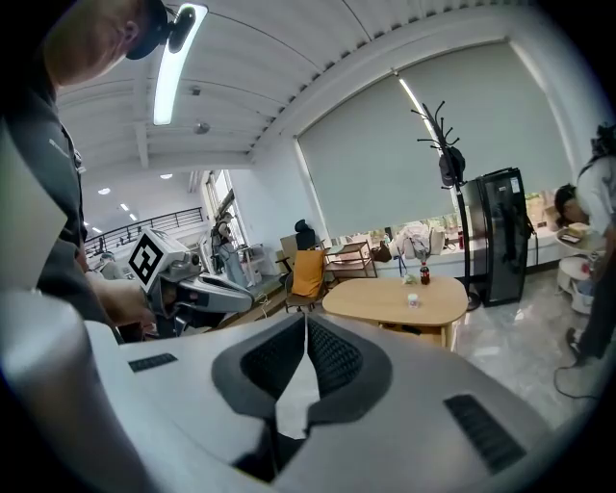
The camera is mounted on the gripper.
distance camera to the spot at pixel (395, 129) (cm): 126.6
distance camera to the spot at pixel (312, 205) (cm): 217.6
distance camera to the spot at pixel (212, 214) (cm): 602.4
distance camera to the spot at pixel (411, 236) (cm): 139.8
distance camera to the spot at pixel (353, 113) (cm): 147.2
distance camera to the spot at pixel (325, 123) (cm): 175.7
